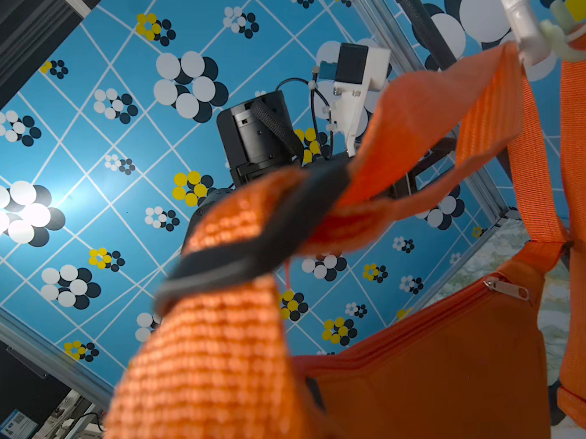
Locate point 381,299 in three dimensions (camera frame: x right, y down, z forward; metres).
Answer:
(0.246, 0.208, 0.822)

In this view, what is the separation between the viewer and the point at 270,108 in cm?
28.5

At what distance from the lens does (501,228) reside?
0.75 meters

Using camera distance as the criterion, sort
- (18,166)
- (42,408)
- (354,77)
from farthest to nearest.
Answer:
(42,408), (18,166), (354,77)

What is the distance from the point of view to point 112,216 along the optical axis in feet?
2.10

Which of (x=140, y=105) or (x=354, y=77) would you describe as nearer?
(x=354, y=77)

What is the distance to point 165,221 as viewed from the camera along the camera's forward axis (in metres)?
0.67

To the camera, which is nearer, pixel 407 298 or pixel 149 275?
pixel 149 275

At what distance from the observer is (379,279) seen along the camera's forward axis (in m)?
0.81

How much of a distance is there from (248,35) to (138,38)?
0.729 feet

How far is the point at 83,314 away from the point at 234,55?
0.65m

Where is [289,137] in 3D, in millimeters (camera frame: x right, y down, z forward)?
(-3, -76, 295)

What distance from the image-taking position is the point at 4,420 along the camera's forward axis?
2.204 feet

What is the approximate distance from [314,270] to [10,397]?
2.692 ft

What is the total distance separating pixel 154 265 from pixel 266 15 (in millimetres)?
574

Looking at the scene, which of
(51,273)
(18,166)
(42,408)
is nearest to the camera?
(18,166)

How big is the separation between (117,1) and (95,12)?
0.05m

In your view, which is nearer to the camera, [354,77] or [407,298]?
[354,77]

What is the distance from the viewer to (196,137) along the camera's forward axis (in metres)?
0.65

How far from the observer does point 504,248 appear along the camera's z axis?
0.70 metres

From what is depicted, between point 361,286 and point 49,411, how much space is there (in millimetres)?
890

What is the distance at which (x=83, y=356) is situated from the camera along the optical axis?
67.7cm

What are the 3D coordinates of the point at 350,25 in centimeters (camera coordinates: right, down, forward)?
(12.7, -40.3, 67.8)
